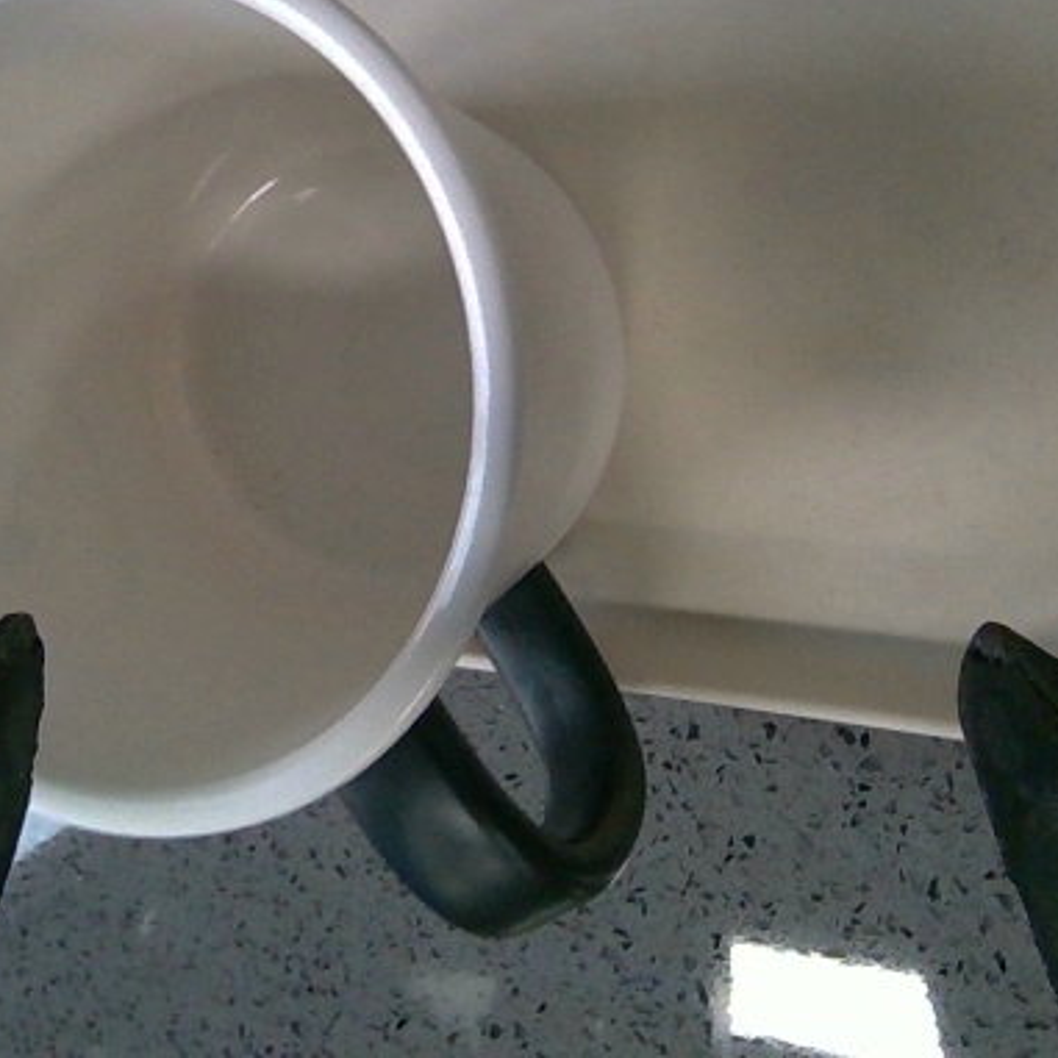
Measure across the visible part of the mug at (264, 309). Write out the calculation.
Actual span ≈ 8.3 cm
Edge pixels: (126, 834), (344, 10)
Span in pixels = √((344 − 126)² + (834 − 10)²) = 852 px
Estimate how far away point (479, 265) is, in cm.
9.8
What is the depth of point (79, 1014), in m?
0.220
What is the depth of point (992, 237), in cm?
15.6
